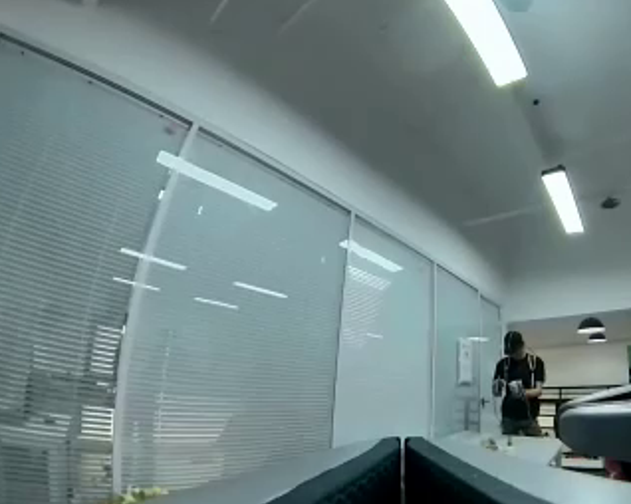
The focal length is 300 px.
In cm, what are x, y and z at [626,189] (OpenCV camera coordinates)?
(402.6, -104.7, 266.3)

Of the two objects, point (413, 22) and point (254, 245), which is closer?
point (254, 245)

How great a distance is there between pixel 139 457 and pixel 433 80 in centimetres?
329.2

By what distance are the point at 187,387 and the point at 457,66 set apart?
302.4 cm

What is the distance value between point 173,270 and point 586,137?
390.2cm

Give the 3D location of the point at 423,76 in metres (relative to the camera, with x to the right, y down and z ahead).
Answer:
(0.887, -1.629, 2.453)

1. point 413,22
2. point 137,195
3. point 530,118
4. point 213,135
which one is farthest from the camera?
point 530,118

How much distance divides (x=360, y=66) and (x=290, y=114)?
3.216 ft

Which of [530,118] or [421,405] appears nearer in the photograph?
[421,405]

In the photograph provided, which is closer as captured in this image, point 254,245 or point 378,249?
point 254,245

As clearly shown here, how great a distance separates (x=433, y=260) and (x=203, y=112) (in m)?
2.296

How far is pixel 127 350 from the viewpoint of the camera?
1.143 m

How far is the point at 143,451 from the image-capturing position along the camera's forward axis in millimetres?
1048

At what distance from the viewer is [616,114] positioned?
77.62 inches

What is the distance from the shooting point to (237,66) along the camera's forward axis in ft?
5.981

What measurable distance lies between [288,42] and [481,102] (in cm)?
181.0

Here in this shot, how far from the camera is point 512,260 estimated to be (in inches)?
163.61

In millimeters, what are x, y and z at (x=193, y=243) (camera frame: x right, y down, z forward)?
(-577, -49, 1448)

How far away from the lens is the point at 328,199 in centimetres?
207.6

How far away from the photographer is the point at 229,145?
169.2 cm

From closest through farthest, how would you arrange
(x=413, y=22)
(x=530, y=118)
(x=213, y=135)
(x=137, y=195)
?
(x=137, y=195)
(x=213, y=135)
(x=413, y=22)
(x=530, y=118)

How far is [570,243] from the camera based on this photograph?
11.694ft

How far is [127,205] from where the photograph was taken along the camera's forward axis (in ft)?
4.234
